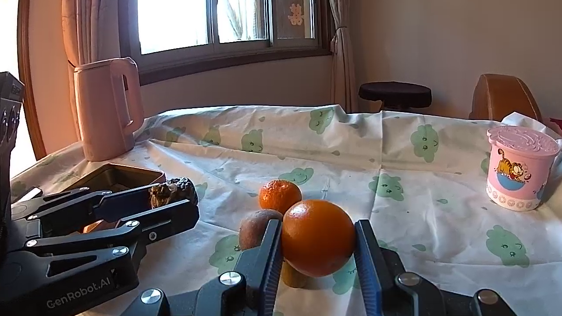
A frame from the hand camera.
Input: Relative to the pink jug at pixel [110, 109], is the camera's pointing error a rightward one?
Output: yes
Input: If I tell someone to run a cable straight from the camera to one object, which needs less cable, the brownish round fruit at pixel [251, 232] or the large orange at pixel [317, 230]?
Output: the large orange
Input: The pink jug at pixel [110, 109] would end up on which side, left or right, if the picture were turned through 360°?
Output: left
Input: From the viewpoint of someone standing in front of the camera but facing toward the lens, on which side, right or left, does the pink cup at pixel [521, 161] sit relative to the large orange at pixel [317, 230]?
Output: left
Input: Pulling a blind down over this picture from the top, which disappears first: the brownish round fruit at pixel [251, 232] or the pink cup at pixel [521, 161]?
Output: the pink cup
Input: Which way in the image would the pink cup at pixel [521, 161] need to slide to cover the brownish round fruit at pixel [251, 232], right or left?
Output: left
